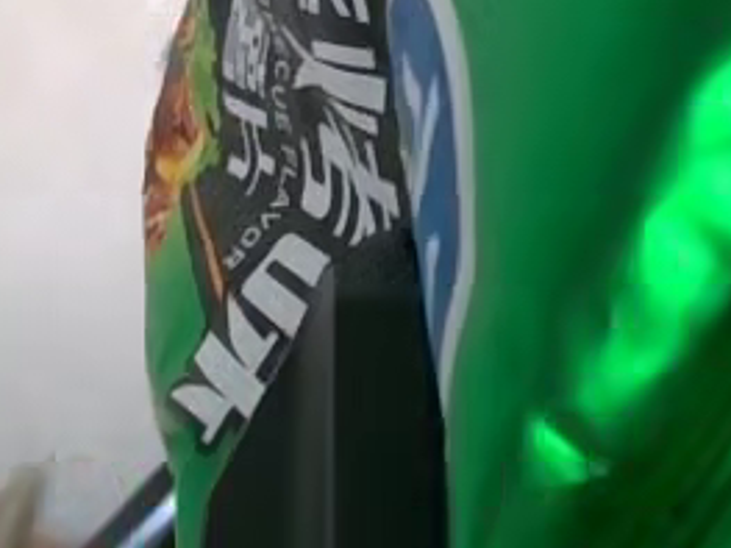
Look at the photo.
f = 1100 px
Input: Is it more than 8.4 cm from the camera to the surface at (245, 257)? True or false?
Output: true
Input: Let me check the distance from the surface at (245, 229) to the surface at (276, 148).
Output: approx. 1.1 cm
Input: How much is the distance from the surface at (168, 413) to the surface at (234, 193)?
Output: approx. 3.0 cm
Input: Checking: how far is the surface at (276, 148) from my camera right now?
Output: approx. 12.6 cm
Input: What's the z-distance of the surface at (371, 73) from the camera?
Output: approx. 10.8 cm
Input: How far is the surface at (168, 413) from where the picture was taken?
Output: approx. 14.2 cm
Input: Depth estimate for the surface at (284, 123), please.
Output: approx. 12.5 cm
